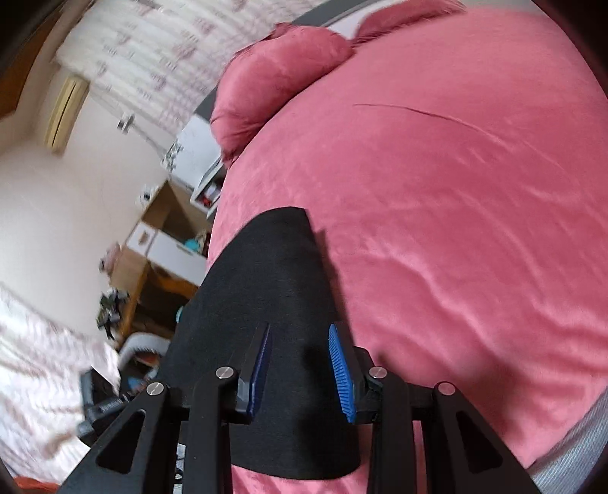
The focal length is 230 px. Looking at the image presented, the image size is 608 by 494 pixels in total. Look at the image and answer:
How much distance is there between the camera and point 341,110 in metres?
0.431

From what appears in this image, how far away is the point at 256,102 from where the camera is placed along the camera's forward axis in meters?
0.886

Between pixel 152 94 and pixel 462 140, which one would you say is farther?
pixel 152 94

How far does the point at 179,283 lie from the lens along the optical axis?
4.835 ft

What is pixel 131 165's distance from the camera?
5.540 feet

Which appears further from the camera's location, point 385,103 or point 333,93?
point 333,93

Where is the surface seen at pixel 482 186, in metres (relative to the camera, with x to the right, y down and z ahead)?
(0.170, -0.075, 0.163)

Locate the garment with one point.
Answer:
(273,288)

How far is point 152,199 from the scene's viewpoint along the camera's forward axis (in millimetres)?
1734

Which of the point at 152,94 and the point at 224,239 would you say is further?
the point at 152,94

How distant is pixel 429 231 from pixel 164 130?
86.57 inches

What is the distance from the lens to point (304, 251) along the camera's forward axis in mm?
257

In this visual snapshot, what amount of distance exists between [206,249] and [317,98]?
170.3 cm

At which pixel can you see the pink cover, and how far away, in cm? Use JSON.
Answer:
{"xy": [475, 228], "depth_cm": 15.9}

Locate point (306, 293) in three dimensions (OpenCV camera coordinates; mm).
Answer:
(4, 24, 212)

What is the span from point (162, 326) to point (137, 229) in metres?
0.726

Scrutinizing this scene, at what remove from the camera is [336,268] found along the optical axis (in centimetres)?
25.0

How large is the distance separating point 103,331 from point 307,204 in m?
1.635

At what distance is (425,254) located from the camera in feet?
0.607
